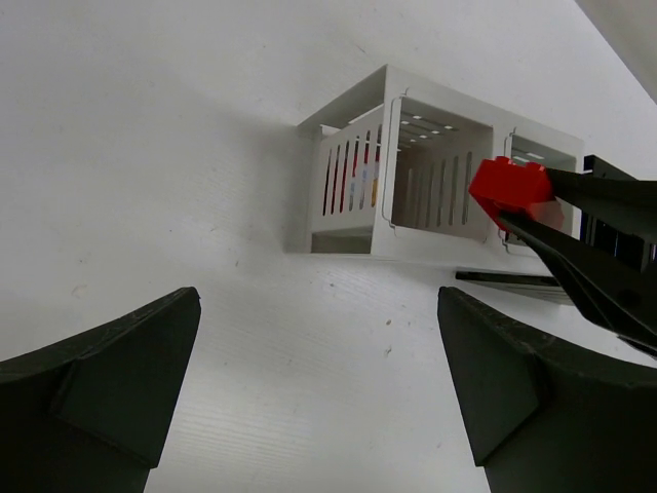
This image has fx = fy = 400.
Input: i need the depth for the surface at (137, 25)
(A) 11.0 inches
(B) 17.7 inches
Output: A
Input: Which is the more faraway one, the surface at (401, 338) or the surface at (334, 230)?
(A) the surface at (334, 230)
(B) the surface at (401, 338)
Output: B
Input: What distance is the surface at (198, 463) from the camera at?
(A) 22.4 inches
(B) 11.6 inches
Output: B
